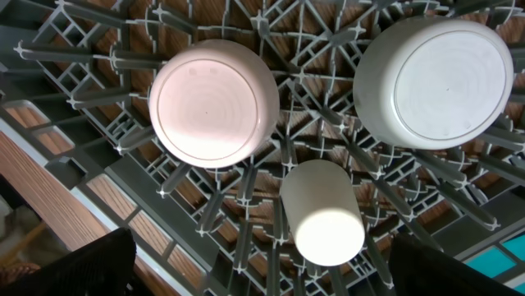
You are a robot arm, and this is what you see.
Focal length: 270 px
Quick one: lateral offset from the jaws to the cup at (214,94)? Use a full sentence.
The TCP must translate sideways to align with the cup at (214,94), by 3.7 centimetres to the left.
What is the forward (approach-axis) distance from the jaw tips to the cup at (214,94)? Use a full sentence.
Projected onto the approach axis, the distance from the fingertips to the cup at (214,94) comes to 13.2 centimetres.
